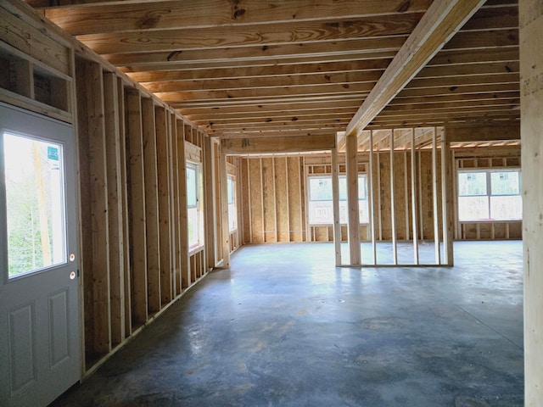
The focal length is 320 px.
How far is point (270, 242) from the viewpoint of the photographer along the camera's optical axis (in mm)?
11195

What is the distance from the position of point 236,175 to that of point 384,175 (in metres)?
4.99

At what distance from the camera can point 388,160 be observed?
1088 centimetres

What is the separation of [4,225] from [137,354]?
5.90 ft

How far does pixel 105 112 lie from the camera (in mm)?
3262

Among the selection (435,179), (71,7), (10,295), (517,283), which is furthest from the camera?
(435,179)

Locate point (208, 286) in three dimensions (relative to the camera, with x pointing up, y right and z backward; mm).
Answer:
(-1449, -1107, -5664)

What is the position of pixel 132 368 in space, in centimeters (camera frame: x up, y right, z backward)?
(-147, -124, -289)

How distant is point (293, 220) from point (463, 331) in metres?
7.84

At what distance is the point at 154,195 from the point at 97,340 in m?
1.86

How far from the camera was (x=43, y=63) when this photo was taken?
2377mm

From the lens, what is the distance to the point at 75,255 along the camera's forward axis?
264 centimetres

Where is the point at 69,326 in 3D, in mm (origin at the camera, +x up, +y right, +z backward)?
(-974, -1597, -2553)

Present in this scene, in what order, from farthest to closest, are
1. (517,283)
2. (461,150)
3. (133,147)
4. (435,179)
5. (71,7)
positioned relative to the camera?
(461,150), (435,179), (517,283), (133,147), (71,7)

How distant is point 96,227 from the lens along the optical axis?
10.1 ft

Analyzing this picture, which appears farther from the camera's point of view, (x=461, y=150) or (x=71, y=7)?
(x=461, y=150)

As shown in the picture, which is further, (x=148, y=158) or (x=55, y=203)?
(x=148, y=158)

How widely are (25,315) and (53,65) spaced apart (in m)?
1.84

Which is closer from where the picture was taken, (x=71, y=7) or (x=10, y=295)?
(x=10, y=295)

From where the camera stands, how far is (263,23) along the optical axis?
2707 mm

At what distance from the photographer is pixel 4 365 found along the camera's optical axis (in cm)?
197

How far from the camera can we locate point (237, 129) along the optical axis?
6.57 m

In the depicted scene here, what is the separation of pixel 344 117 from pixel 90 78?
4.20 metres
